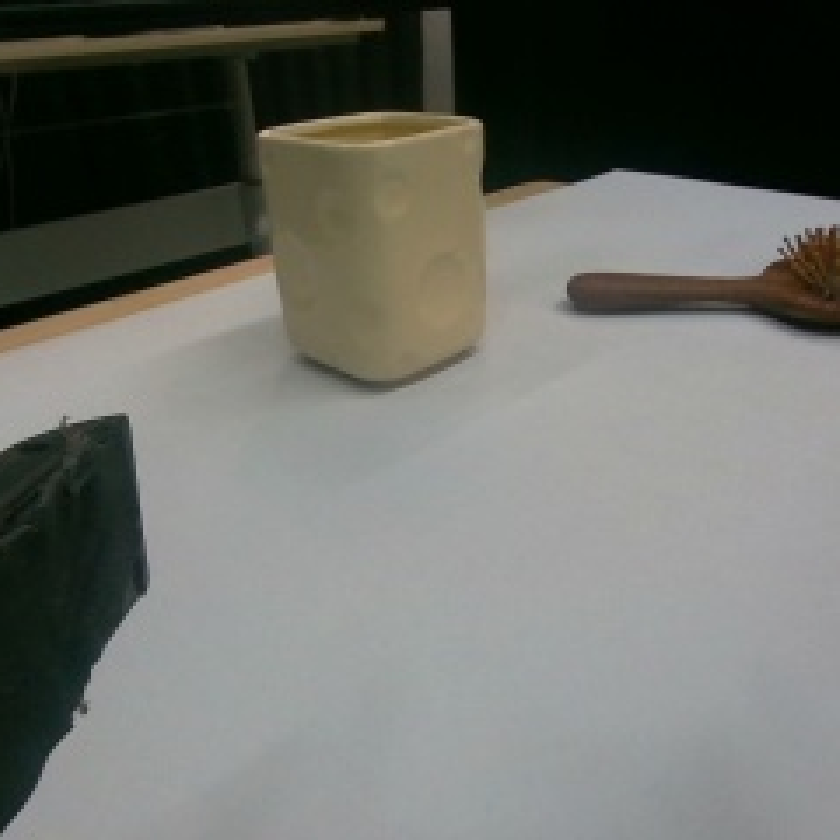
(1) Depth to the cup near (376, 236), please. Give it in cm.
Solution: The cup near (376, 236) has a depth from the camera of 31.5 cm.
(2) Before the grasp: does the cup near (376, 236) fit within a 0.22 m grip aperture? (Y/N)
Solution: Y.
